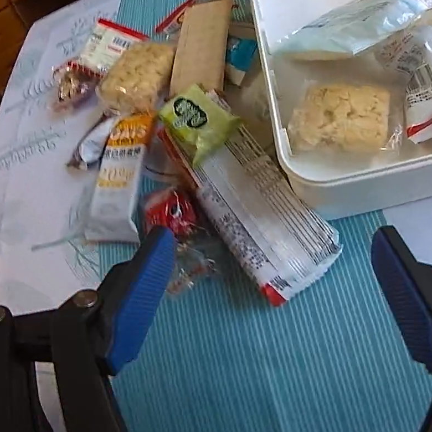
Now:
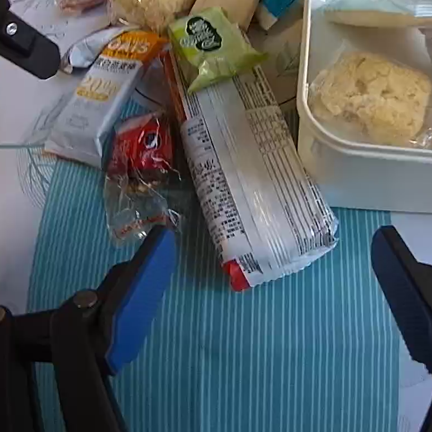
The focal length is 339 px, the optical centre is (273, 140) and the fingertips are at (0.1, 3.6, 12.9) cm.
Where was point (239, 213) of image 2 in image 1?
[260, 248]
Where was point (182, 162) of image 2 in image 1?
[205, 220]
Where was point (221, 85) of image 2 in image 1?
[217, 151]
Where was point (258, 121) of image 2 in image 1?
[255, 172]
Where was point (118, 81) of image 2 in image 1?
[130, 166]
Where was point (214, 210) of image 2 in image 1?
[241, 251]
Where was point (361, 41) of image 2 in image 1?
[320, 72]
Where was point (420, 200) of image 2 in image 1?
[405, 195]
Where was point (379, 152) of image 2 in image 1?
[357, 177]
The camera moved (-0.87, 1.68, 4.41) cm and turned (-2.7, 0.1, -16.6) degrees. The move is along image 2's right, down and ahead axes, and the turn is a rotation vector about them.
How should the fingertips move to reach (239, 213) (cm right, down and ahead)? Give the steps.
Same point in image 1: (260, 248)
Lens distortion: too large to triangulate
Depth by eye ≈ 15.8 cm
Right of the camera = (x - centre x) × depth / focal length = (239 - 273) × 15.8 / 339 = -1.6 cm
Down from the camera = (y - centre y) × depth / focal length = (213 - 140) × 15.8 / 339 = 3.4 cm
Offset = (right, down, depth) - fingertips = (-1.6, 3.4, 15.8) - (0.1, 3.6, 12.9) = (-1.7, -0.2, 2.9) cm
Would the fingertips close on that exact spot? no
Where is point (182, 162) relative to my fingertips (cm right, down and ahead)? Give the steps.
Same point in image 1: (205, 220)
Lens distortion: too large to triangulate
Depth by eye ≈ 19.5 cm
Right of the camera = (x - centre x) × depth / focal length = (182 - 273) × 19.5 / 339 = -5.2 cm
Down from the camera = (y - centre y) × depth / focal length = (162 - 140) × 19.5 / 339 = 1.3 cm
Offset = (right, down, depth) - fingertips = (-5.2, 1.3, 19.5) - (0.1, 3.6, 12.9) = (-5.3, -2.3, 6.6) cm
Would the fingertips close on that exact spot? no
